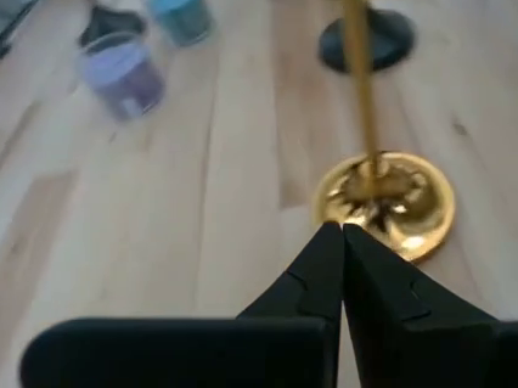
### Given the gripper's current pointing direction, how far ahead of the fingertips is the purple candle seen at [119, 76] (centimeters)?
17.9 cm

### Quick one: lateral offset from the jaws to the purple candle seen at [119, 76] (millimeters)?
138 mm to the left

